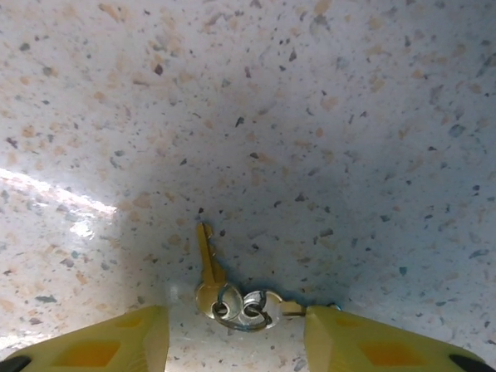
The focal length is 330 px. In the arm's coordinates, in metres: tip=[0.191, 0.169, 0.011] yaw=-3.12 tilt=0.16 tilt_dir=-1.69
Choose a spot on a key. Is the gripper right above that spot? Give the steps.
Key: at (214, 289)
Spot straight below the gripper: (236, 318)
Error right in the picture ≈ -0.006 m
Error up in the picture ≈ 0.009 m
Picture right, in the arm's axes = (cos(yaw), sin(yaw)) = (cos(-3.12), sin(-3.12)) = (-1.000, -0.022)
Picture up, in the arm's axes = (-sin(yaw), cos(yaw)) = (0.022, -1.000)
Move = error right · picture right + error up · picture up = -0.006 · (-1.000, -0.022) + 0.009 · (0.022, -1.000) = (0.006, -0.009) m
New position = tip + move = (0.191, 0.169) + (0.006, -0.009) = (0.197, 0.160) m
Length of the move = √(0.006² + (-0.009)²) = 0.011 m
Lined up (within 0.02 m)? 0.011 < 0.02, so yes
